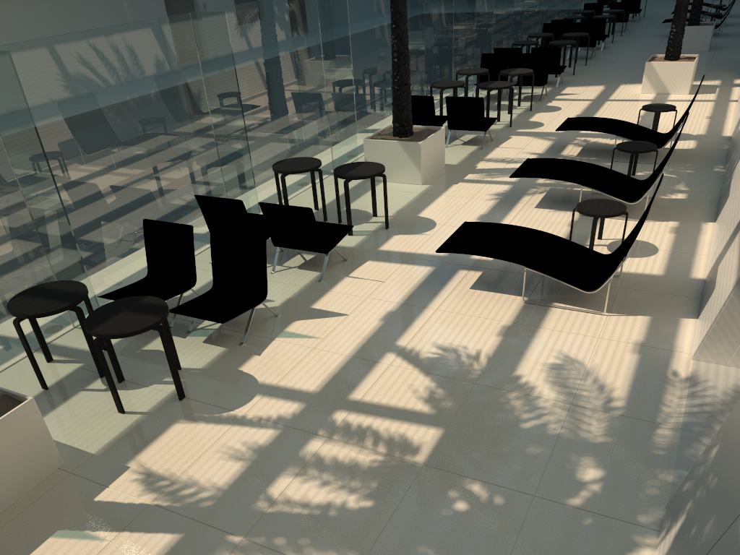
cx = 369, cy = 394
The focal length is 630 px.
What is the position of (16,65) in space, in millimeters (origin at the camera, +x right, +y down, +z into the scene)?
(-3165, -2947, 5637)

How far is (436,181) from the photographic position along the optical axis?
10067mm

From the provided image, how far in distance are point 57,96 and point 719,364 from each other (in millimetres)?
6587

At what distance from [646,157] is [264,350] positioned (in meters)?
7.84

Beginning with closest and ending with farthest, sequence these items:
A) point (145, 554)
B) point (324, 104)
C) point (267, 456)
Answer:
point (145, 554)
point (267, 456)
point (324, 104)

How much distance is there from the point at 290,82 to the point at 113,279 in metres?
4.25

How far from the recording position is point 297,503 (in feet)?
14.5

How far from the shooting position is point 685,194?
889 centimetres

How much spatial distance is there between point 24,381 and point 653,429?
557 cm

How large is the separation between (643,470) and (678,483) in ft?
0.79

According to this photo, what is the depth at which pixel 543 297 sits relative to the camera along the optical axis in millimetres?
6663

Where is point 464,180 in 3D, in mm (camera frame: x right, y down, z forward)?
(1503, -3417, 10039)

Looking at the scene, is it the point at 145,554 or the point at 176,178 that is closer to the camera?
the point at 145,554

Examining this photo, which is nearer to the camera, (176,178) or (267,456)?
(267,456)

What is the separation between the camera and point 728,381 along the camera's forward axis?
5.25 metres

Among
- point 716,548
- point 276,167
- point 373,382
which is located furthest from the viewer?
point 276,167

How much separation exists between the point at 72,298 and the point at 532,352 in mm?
4178

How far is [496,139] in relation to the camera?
1192 cm

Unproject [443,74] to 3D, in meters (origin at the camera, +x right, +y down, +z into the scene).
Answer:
(1.63, -7.11, 14.01)

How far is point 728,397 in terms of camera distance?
5.07m

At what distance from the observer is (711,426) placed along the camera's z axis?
15.8 ft

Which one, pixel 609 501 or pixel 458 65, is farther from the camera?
pixel 458 65

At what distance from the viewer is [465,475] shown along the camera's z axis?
4537 mm
